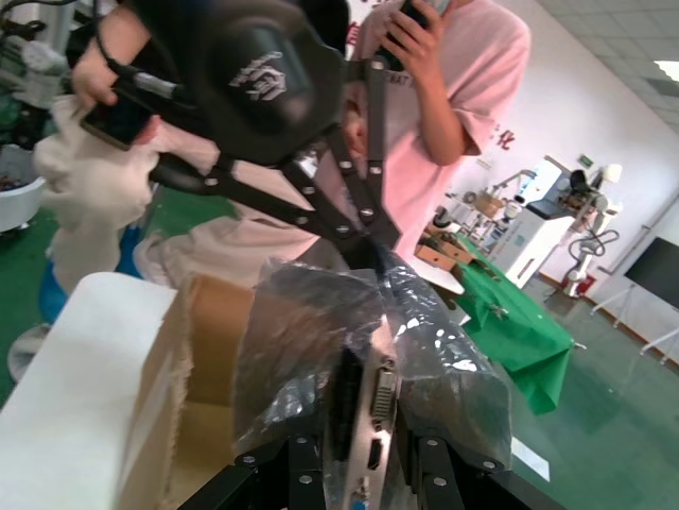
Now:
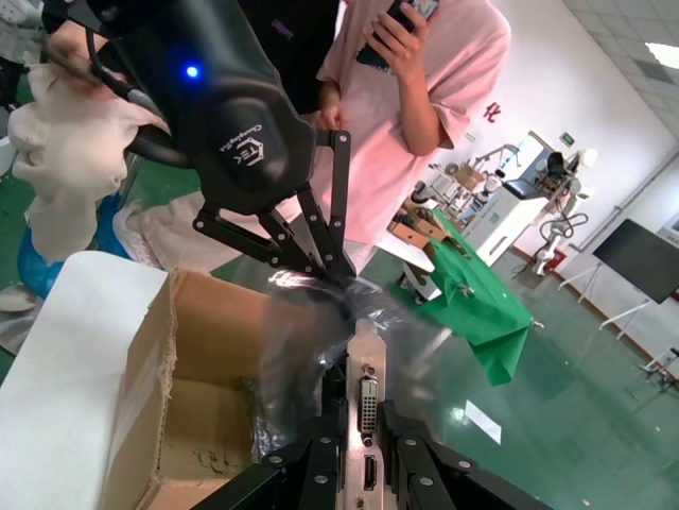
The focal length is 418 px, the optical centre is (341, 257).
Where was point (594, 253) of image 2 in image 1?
[626, 274]
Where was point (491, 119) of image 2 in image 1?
[505, 147]
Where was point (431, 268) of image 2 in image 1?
[460, 290]
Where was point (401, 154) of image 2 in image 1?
[425, 166]
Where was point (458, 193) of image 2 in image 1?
[478, 222]
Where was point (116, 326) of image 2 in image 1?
[130, 348]
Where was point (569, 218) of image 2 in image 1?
[598, 235]
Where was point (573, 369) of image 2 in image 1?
[618, 397]
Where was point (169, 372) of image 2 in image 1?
[183, 379]
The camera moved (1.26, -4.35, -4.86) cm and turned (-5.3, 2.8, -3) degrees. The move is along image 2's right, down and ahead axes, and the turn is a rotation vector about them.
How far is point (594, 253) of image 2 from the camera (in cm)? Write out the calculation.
Match in image 1: (626, 274)
Lens distortion: small
Corrected for the turn = (626, 274) rotated by (5.3, -2.8, 3) degrees = (597, 249)
Disparity in y = 249 - 253 = -4 px, too small to triangulate
Depth ≈ 655.1 cm
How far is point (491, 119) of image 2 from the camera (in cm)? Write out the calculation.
Match in image 1: (505, 147)
Lens distortion: small
Corrected for the turn = (505, 147) rotated by (5.3, -2.8, 3) degrees = (493, 115)
Disparity in y = 115 - 119 = -4 px, too small to triangulate
Depth ≈ 641.6 cm
